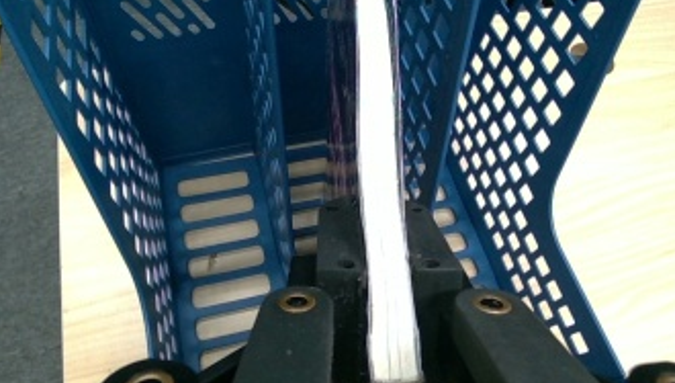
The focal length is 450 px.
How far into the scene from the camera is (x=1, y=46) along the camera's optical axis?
121.9cm

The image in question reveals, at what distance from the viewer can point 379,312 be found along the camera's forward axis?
0.254ft

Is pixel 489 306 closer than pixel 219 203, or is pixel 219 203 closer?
pixel 489 306

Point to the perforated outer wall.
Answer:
(502, 101)

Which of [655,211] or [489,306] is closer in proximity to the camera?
[489,306]

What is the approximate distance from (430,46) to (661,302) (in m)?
0.308

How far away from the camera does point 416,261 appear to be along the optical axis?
85 millimetres

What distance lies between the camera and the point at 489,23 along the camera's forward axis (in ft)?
1.010

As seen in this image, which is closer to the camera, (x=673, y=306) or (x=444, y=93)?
(x=444, y=93)

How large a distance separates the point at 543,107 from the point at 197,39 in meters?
0.218

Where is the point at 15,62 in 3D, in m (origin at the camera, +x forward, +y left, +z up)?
(1.204, 0.874, 0.349)

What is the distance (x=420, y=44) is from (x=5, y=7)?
17.8 cm

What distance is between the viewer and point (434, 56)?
0.746ft

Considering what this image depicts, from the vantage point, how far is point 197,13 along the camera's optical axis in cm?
26.6

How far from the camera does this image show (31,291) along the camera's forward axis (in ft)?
2.967

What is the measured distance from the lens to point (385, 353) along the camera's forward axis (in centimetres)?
7.4

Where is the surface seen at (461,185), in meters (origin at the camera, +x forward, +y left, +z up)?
(0.385, -0.107, 0.005)

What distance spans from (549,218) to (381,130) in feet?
0.758
